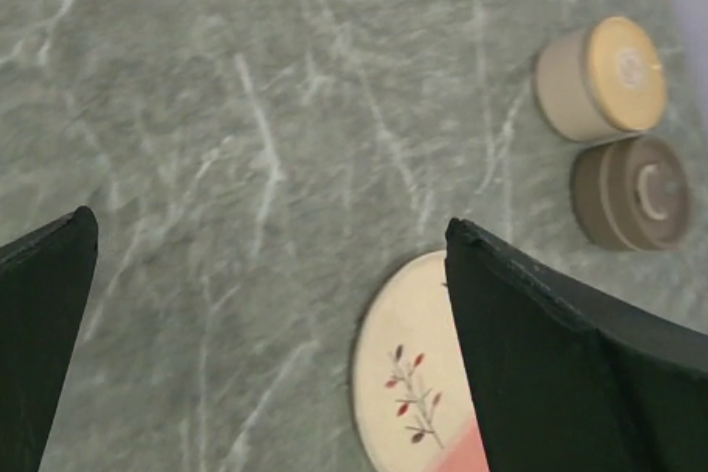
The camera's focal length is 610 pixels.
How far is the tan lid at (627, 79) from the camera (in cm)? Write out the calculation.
Physical size ≈ 11.4 cm
Opposite edges: (607, 19), (644, 129)
Apparent size = √((644 − 607)² + (129 − 19)²) = 116 px
Distance = focal length × physical size ÷ apparent size = 610 × 11.4 ÷ 116 = 59.9 cm
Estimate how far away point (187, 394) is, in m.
0.405
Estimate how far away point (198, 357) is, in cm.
41.3
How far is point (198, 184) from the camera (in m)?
0.434
